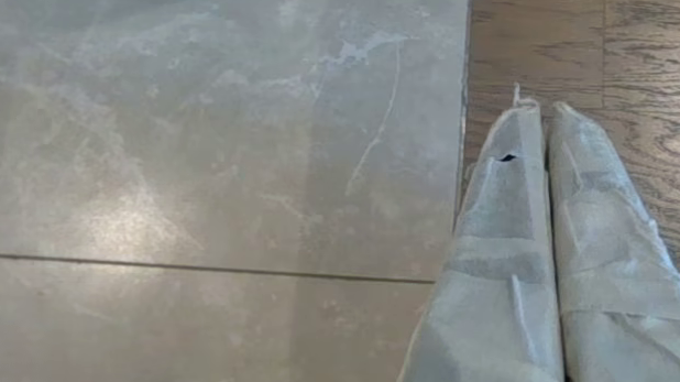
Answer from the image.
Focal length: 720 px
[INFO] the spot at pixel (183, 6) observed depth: 74 centimetres
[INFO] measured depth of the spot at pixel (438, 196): 66 centimetres
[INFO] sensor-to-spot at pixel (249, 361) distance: 67 centimetres
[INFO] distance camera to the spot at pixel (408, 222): 66 centimetres
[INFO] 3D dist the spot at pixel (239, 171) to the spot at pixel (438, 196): 19 centimetres
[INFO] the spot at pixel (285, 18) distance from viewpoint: 71 centimetres
